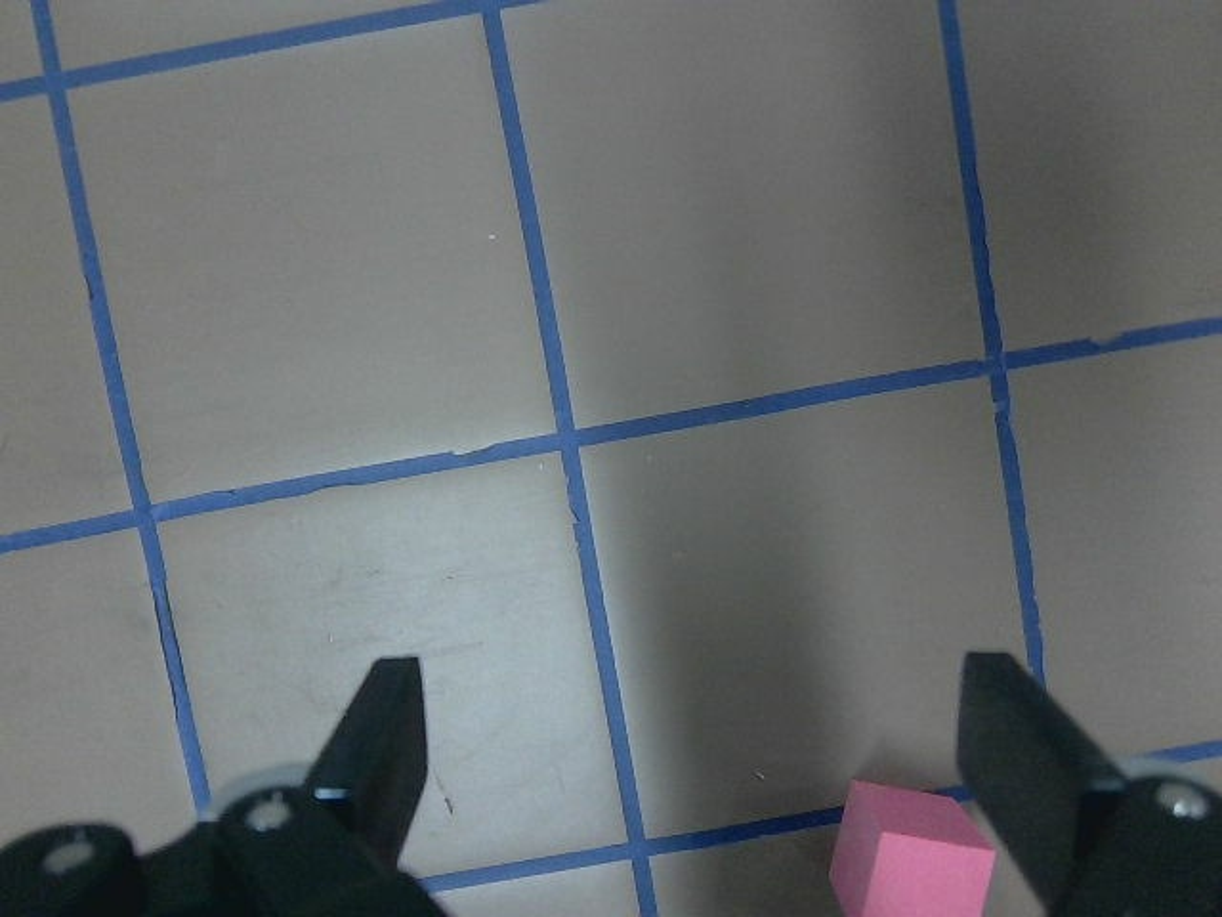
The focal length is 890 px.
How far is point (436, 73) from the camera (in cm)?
47.6
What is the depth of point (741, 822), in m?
0.509
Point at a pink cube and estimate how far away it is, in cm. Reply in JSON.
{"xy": [909, 858], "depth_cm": 44.8}
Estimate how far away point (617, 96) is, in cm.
47.8
